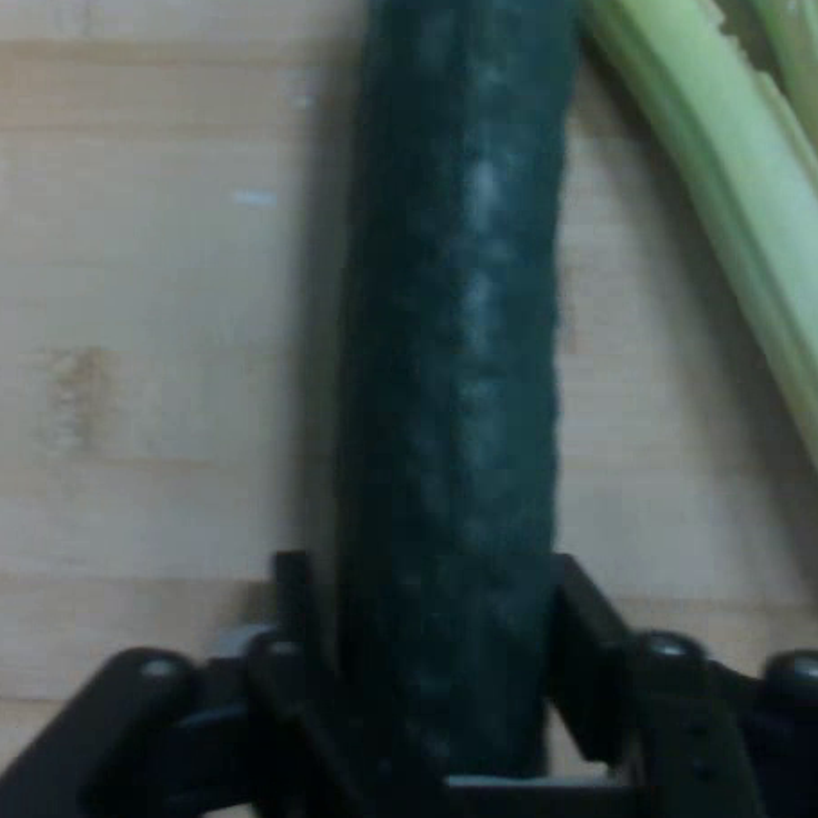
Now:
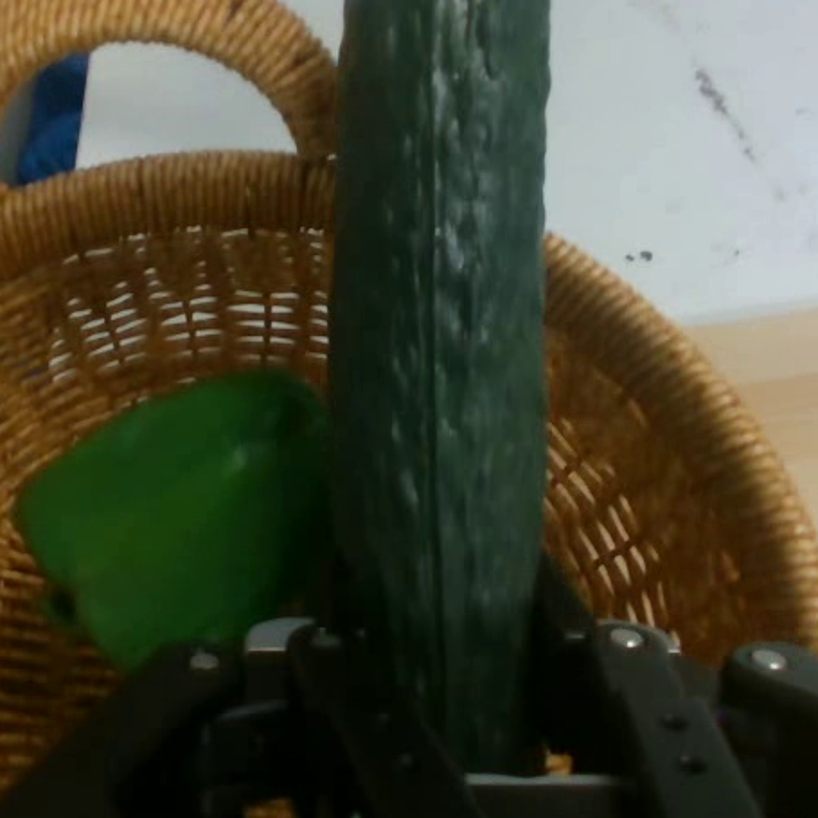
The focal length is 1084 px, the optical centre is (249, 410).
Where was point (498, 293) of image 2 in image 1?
moved
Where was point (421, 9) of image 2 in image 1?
moved
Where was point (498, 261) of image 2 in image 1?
moved
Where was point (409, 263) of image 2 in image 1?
moved
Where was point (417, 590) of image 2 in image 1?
moved
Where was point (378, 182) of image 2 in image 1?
moved
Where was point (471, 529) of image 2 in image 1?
moved
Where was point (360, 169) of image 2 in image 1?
moved
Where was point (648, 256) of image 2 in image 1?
out of view
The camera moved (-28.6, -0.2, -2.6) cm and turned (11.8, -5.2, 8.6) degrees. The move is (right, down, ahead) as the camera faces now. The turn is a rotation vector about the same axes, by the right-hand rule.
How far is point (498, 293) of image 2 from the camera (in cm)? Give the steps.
In image 1: it moved, so can't triangulate
Depth by eye ~ 14.9 cm
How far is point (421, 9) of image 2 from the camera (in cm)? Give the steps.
In image 1: it moved, so can't triangulate
Depth by eye ~ 14.8 cm
